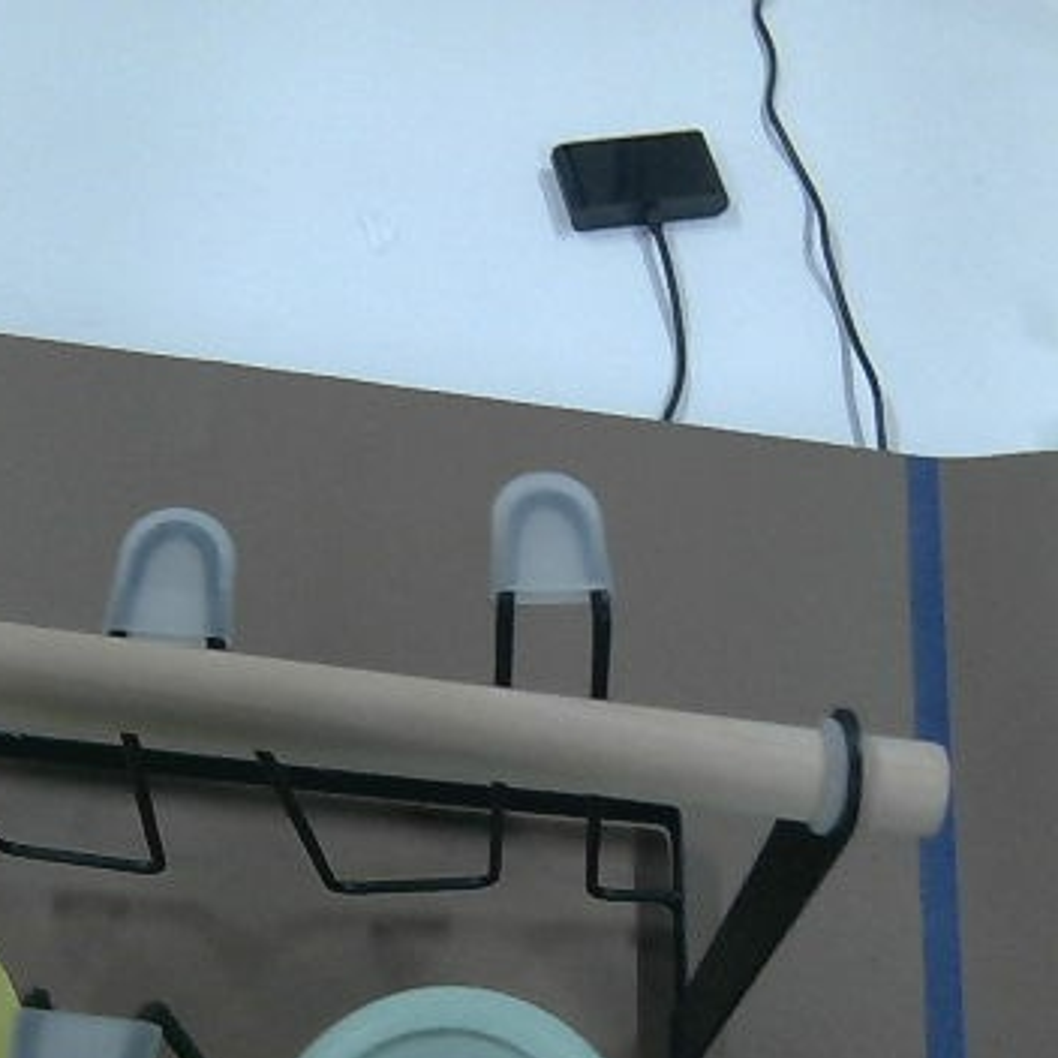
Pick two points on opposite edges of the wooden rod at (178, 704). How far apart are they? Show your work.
True size: about 1.4 cm
Endpoints: (173, 743), (186, 651)
Apparent size = sqrt((186 - 173)^2 + (743 - 651)^2) = 93 px
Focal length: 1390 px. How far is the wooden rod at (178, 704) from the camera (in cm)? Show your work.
Depth = focal length * true size / apparent size = 1390 * 1.4 / 93 = 20.9 cm
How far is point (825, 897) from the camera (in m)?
0.384
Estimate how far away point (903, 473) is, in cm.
45.2
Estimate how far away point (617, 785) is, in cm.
20.6
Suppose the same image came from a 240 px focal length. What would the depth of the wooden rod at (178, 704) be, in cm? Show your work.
Depth = focal length * true size / apparent size = 240 * 1.4 / 93 = 3.6 cm
